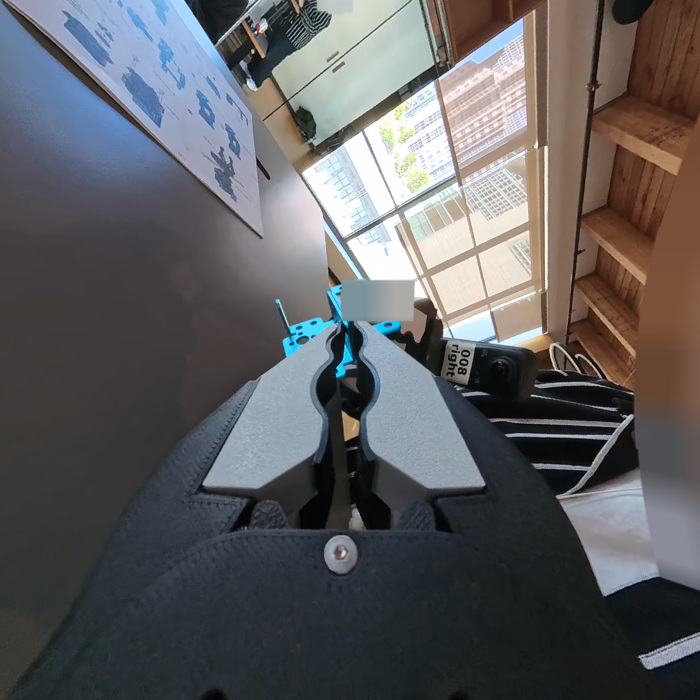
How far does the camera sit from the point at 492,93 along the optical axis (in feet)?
9.354

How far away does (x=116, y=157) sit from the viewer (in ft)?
0.630

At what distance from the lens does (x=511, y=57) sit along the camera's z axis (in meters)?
2.655

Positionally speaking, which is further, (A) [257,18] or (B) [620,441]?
(A) [257,18]

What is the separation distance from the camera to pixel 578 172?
3.258 meters

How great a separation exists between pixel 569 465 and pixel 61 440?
372mm

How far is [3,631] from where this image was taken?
0.283 ft

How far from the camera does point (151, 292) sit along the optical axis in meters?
0.176

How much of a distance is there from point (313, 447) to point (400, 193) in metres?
4.080

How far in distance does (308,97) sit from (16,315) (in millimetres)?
3750

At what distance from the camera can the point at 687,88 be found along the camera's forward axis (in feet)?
7.376

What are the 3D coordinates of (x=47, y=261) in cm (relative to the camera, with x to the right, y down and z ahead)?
(-13.8, -4.0, 13.4)

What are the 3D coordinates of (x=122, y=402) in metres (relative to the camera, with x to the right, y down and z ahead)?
(-0.108, 0.025, 0.139)

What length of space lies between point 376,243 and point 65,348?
428.9 cm

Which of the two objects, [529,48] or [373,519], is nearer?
[373,519]

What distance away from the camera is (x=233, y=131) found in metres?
0.377

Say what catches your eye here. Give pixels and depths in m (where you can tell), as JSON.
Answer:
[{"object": "grey bench", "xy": [113, 303], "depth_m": 0.154}, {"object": "blue perforated bracket", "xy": [303, 335]}]

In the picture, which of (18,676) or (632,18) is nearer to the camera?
(18,676)
